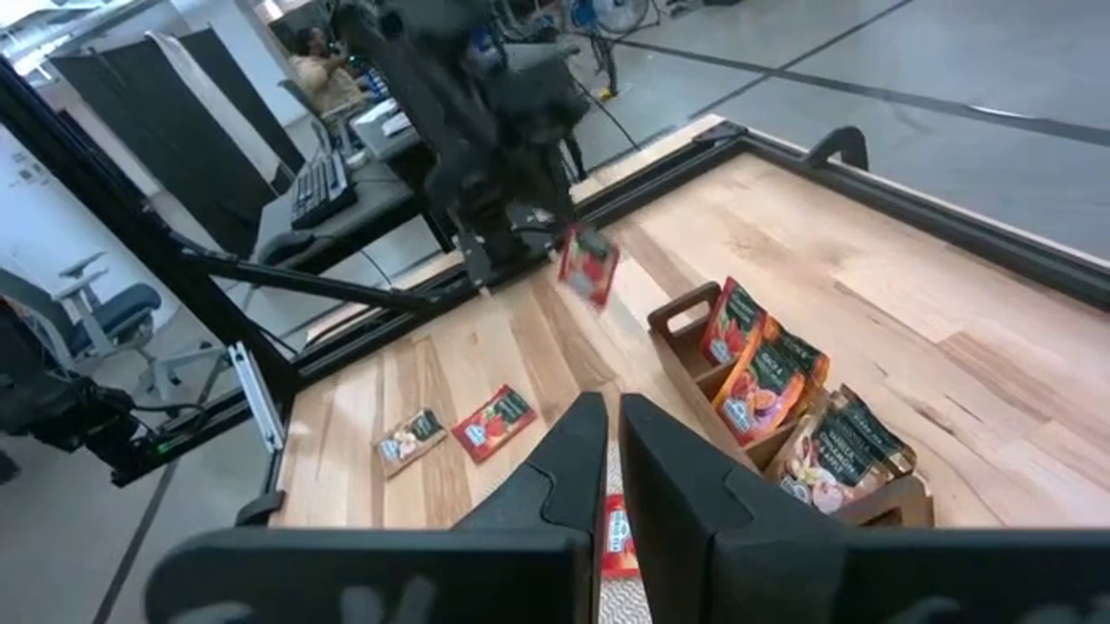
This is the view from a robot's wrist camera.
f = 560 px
Which is farther away in this picture, the brown wooden tray at column 899, row 503 or the red tea sachet at column 503, row 416?
The red tea sachet.
Quick check: width of the red tea sachet at column 503, row 416? A rough figure will do.
74 millimetres.
